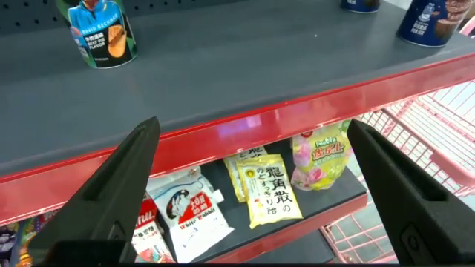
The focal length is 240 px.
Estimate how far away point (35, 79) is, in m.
0.29
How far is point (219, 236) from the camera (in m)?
0.55
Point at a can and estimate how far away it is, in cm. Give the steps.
Pixel: (96, 21)
Opposite edges: (73, 37), (127, 19)
Apparent span = √((127 − 73)² + (37 − 19)²) = 57 px
True span ≈ 6.4 cm
Distance = focal length × true span ÷ apparent span = 240 × 6.4 ÷ 57 = 26.9 cm
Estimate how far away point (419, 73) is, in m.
0.31
